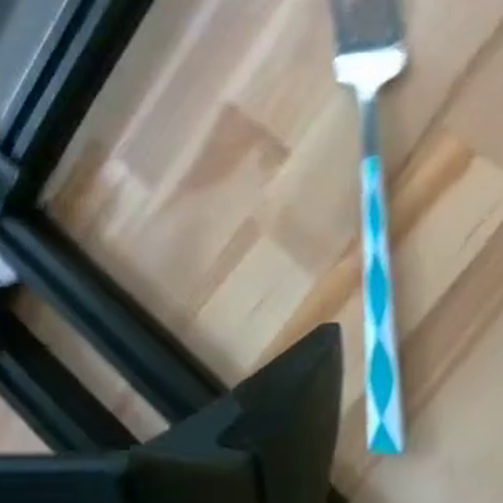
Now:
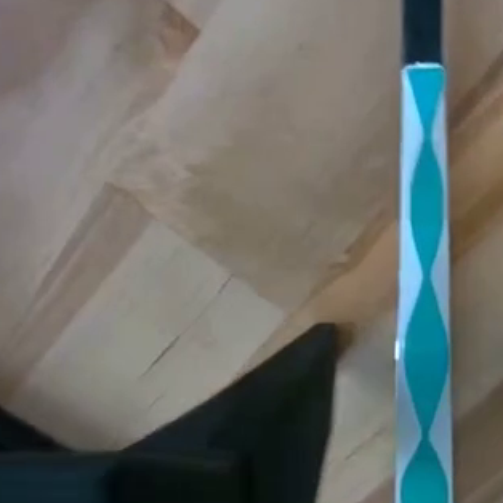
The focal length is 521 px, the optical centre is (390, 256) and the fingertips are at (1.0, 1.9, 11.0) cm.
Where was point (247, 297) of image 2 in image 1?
[300, 272]
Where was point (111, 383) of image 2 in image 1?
[232, 321]
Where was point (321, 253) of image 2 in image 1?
[333, 249]
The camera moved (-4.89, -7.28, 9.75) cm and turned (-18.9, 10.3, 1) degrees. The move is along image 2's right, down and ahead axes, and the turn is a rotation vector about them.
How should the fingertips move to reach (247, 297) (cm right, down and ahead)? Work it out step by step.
Match in image 1: (300, 272)
Lens distortion: small
Corrected for the turn = (300, 272) rotated by (18.9, -10.3, -1) degrees = (190, 94)
Parallax in y = 94 - 297 = -203 px
Pixels from centre = 94 - 256 = -162 px
Depth = (focal length × move down - pixels from centre × move ahead) / parallax = (521 × (-7.28) - (-162) × 9.75) / (-203) = (-3792.88 - (-1579.5)) / (-203) = -2213.38 / (-203) = 10.9 cm
Right of the camera = (x - centre x) × depth / focal length = (247 - 390) × 10.9 / 521 = -3.0 cm
Down from the camera = (y - centre y) × depth / focal length = (297 - 256) × 10.9 / 521 = 0.9 cm
From the fingertips = (right, down, depth) - fingertips = (-3.0, 0.9, 10.9) - (1.0, 1.9, 11.0) = (-4.0, -1.0, -0.1) cm
Between the fingers? maybe
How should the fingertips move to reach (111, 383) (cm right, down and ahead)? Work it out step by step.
Match in image 1: (232, 321)
Lens distortion: small
Corrected for the turn = (232, 321) rotated by (18.9, -10.3, -1) degrees = (119, 149)
Parallax in y = 149 - 383 = -234 px
Pixels from centre = 149 - 256 = -107 px
Depth = (focal length × move down - pixels from centre × move ahead) / parallax = (521 × (-7.28) - (-107) × 9.75) / (-234) = (-3792.88 - (-1043.25)) / (-234) = -2749.63 / (-234) = 11.8 cm
Right of the camera = (x - centre x) × depth / focal length = (111 - 390) × 11.8 / 521 = -6.3 cm
Down from the camera = (y - centre y) × depth / focal length = (383 - 256) × 11.8 / 521 = 2.9 cm
From the fingertips = (right, down, depth) - fingertips = (-6.3, 2.9, 11.8) - (1.0, 1.9, 11.0) = (-7.3, 1.0, 0.8) cm
Between the fingers? no
